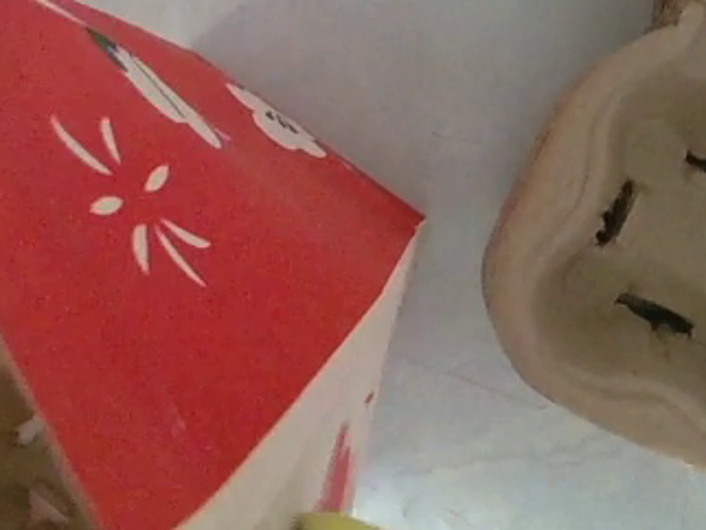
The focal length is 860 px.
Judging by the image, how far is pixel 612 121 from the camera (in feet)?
0.745

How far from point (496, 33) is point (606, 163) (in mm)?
98

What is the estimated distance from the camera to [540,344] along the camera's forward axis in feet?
0.763

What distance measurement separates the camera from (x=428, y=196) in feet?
1.037

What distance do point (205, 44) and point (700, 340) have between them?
0.645 ft

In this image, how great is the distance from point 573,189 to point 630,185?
1.74 inches

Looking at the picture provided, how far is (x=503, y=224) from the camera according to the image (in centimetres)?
23.8

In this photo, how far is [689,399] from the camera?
23.2cm

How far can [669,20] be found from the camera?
228 mm

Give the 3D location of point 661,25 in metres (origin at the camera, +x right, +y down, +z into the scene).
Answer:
(0.079, -0.063, 0.231)

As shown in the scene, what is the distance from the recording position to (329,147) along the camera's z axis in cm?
31.8

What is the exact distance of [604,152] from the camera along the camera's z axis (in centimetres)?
22.7

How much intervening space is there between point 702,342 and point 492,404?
8.1 centimetres

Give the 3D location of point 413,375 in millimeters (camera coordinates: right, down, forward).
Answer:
(21, 40, 324)

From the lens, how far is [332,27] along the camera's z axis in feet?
1.028

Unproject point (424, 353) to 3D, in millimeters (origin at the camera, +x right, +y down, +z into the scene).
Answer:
(25, 32, 323)

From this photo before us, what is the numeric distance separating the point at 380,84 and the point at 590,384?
137mm
